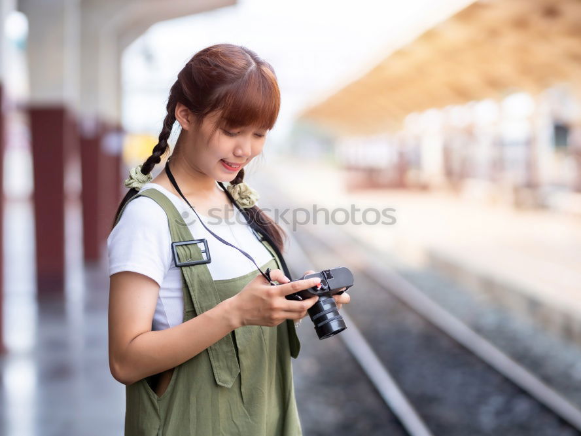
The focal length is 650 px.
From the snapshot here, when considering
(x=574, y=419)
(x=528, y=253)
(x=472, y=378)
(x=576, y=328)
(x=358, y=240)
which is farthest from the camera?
(x=358, y=240)

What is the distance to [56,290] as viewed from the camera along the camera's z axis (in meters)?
9.82

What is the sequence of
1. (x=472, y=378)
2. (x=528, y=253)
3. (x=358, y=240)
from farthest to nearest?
1. (x=358, y=240)
2. (x=528, y=253)
3. (x=472, y=378)

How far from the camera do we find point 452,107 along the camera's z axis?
81.6ft

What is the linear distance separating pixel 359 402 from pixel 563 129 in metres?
35.2

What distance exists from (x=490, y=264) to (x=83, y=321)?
7217mm

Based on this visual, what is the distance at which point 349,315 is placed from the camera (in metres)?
8.80

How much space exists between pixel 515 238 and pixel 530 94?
5.29m

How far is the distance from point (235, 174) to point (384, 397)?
436 centimetres

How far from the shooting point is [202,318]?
149 cm

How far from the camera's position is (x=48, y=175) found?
9760mm

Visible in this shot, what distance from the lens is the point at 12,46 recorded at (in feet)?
22.5

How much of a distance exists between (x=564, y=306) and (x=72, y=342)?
622 cm

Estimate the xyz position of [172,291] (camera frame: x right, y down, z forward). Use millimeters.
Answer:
(-287, 179, 1580)

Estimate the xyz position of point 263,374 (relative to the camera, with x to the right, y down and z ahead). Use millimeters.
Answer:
(-70, 401, 1672)

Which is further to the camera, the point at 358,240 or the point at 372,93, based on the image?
the point at 372,93

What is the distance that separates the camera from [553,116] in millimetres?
23515

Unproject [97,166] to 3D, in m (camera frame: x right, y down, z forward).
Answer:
(-3.79, -1.01, 12.74)

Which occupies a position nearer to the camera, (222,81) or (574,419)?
(222,81)

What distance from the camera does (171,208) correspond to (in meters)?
1.58

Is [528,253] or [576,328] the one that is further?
[528,253]

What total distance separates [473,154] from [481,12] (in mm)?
16054

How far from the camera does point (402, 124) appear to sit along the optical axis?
3186cm
